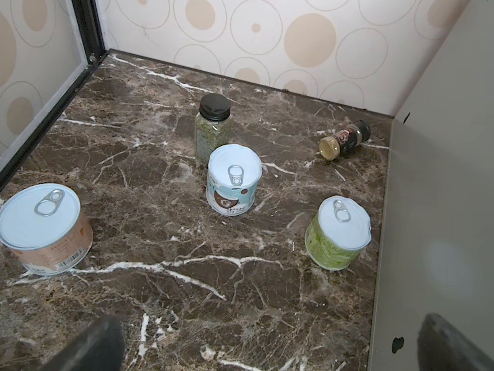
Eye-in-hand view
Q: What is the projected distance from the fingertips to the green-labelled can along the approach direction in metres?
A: 0.237m.
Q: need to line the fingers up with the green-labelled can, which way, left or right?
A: Right.
